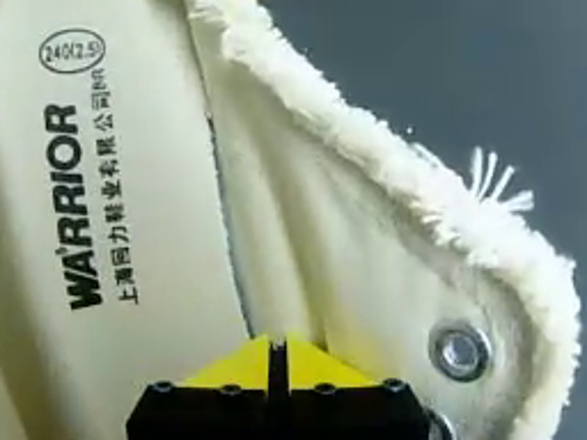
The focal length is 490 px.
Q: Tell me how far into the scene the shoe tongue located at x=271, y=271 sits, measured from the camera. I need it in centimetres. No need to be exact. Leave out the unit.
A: 11
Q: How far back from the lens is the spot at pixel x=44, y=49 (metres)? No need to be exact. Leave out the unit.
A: 0.10
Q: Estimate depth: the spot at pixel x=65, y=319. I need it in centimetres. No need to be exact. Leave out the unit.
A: 11
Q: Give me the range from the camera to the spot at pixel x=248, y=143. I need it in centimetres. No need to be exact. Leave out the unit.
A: 11
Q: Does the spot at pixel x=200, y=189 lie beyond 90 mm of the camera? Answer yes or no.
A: Yes
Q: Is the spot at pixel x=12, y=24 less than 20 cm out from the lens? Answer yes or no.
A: Yes
